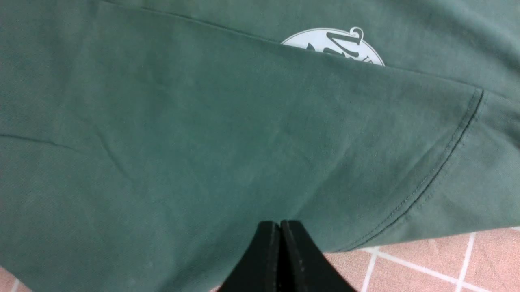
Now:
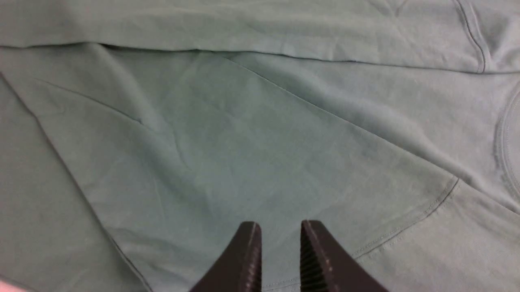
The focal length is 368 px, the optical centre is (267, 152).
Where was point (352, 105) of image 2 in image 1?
out of view
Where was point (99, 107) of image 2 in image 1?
out of view
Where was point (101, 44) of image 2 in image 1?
out of view
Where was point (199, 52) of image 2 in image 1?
out of view
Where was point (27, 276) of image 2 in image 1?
out of view
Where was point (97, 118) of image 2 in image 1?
out of view
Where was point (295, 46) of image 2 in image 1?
out of view
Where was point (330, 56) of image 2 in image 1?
out of view
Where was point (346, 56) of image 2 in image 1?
out of view
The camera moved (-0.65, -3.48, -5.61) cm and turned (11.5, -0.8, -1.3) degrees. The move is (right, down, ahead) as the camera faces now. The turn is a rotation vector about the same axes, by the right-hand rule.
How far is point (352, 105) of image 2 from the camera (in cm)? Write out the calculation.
Match in image 1: out of view, so can't triangulate
Depth by eye ~ 32.6 cm
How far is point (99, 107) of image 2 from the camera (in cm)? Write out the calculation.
Match in image 1: out of view, so can't triangulate
Depth by eye ~ 33.9 cm
